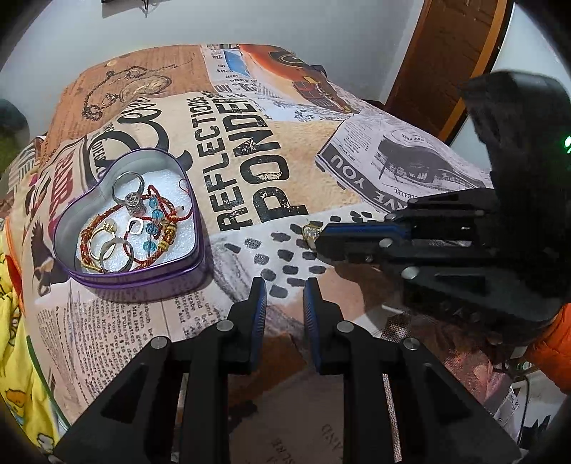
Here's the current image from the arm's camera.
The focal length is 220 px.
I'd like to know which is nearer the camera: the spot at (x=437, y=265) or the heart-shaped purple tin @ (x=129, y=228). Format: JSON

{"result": "spot at (x=437, y=265)"}

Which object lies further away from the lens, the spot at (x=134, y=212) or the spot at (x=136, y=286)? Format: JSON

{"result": "spot at (x=134, y=212)"}

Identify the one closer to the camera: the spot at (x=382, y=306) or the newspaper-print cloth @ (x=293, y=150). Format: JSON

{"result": "spot at (x=382, y=306)"}

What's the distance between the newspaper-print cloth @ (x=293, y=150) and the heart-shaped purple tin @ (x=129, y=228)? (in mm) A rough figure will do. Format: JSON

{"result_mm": 150}

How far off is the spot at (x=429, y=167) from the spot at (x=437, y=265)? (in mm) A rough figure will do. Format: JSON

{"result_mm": 204}

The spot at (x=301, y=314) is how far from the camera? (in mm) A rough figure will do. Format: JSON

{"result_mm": 120}

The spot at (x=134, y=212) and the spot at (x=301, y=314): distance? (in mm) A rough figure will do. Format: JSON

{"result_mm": 117}

